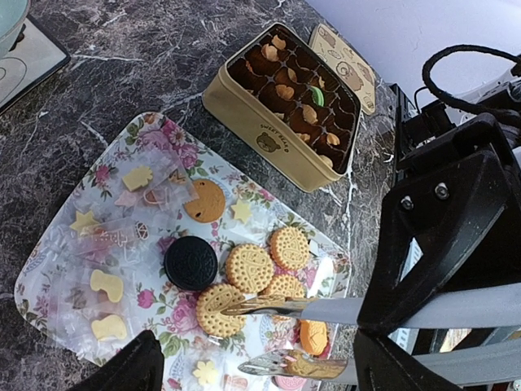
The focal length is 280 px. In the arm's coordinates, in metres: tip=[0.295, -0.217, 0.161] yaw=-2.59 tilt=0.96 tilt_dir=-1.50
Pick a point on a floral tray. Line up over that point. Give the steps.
Floral tray: at (165, 309)
Going straight down, the gripper lands at: (162, 322)
Offset right in the image ≈ 0.002 m
Offset up in the image ≈ 0.011 m
Image right, in the arm's axes = (cos(yaw), sin(yaw)) = (cos(-2.59), sin(-2.59)) = (-0.852, -0.524)
Image up, in the arm's axes = (-sin(yaw), cos(yaw)) = (0.524, -0.852)
Move = offset right · image right + offset up · image up = 0.002 · (-0.852, -0.524) + 0.011 · (0.524, -0.852) = (0.004, -0.010) m
Goal = tip + move = (0.295, -0.217) + (0.004, -0.010) = (0.299, -0.227) m
Distance to move = √(0.004² + (-0.010)²) = 0.011 m
Already lined up (within 0.02 m)? 0.011 < 0.02, so yes
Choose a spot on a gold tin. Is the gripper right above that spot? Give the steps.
Gold tin: at (279, 126)
Going straight down, the gripper lands at: (162, 322)
Offset right in the image ≈ 0.088 m
Offset up in the image ≈ 0.188 m
Image right, in the arm's axes = (cos(yaw), sin(yaw)) = (cos(-2.59), sin(-2.59)) = (-0.852, -0.524)
Image up, in the arm's axes = (-sin(yaw), cos(yaw)) = (0.524, -0.852)
Move = offset right · image right + offset up · image up = 0.088 · (-0.852, -0.524) + 0.188 · (0.524, -0.852) = (0.024, -0.206) m
Goal = tip + move = (0.295, -0.217) + (0.024, -0.206) = (0.319, -0.423) m
Distance to move = √(0.024² + (-0.206)²) = 0.207 m
Lined up (within 0.02 m)? 0.207 ≥ 0.02, so no
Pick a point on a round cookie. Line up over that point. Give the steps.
Round cookie: at (205, 209)
Going straight down, the gripper lands at: (162, 322)
Offset right in the image ≈ 0.032 m
Offset up in the image ≈ 0.102 m
Image right, in the arm's axes = (cos(yaw), sin(yaw)) = (cos(-2.59), sin(-2.59)) = (-0.852, -0.524)
Image up, in the arm's axes = (-sin(yaw), cos(yaw)) = (0.524, -0.852)
Move = offset right · image right + offset up · image up = 0.032 · (-0.852, -0.524) + 0.102 · (0.524, -0.852) = (0.026, -0.104) m
Goal = tip + move = (0.295, -0.217) + (0.026, -0.104) = (0.321, -0.321) m
Distance to move = √(0.026² + (-0.104)²) = 0.107 m
Already lined up (within 0.02 m)? 0.107 ≥ 0.02, so no
